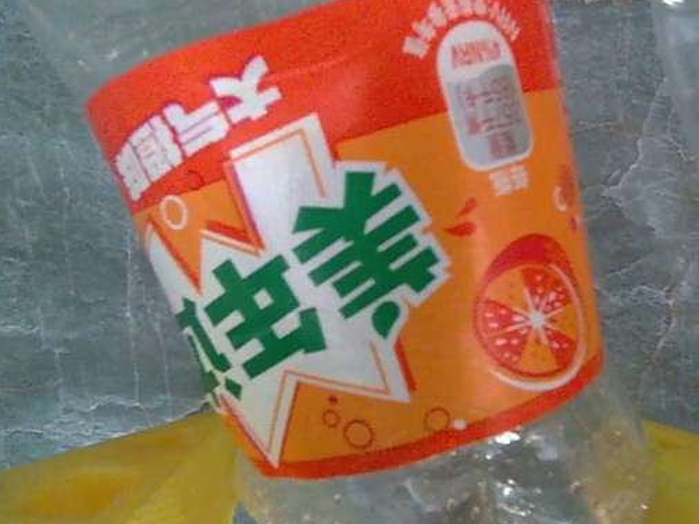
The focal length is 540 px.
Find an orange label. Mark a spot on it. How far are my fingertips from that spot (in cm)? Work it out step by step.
Where the fingertips would meet: at (417, 440), depth ~ 9.3 cm
Orange label: at (343, 171), depth ~ 4.9 cm
Forward = object depth - fingertip depth = 4.9 - 9.3 = -4.4 cm
Right of the fingertips ~ -0.7 cm
Down from the fingertips ~ -4.1 cm
Total distance = sqrt(forward**2 + right**2 + down**2) = sqrt((-4.4)**2 + (-0.7)**2 + (-4.1)**2) = 6.1 cm
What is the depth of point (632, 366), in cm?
11.0
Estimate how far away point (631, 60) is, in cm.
10.3
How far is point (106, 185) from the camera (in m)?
0.103
